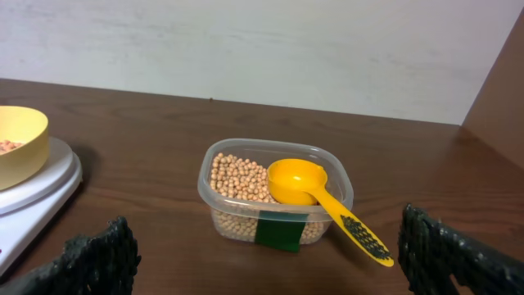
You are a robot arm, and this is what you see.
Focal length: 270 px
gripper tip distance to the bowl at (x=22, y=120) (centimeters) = 35
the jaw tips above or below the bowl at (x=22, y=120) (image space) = below
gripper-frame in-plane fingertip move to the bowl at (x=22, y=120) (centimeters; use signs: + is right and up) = -28, -3
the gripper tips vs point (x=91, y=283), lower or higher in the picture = higher
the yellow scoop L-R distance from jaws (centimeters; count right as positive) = 4
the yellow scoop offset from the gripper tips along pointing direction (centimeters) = 19
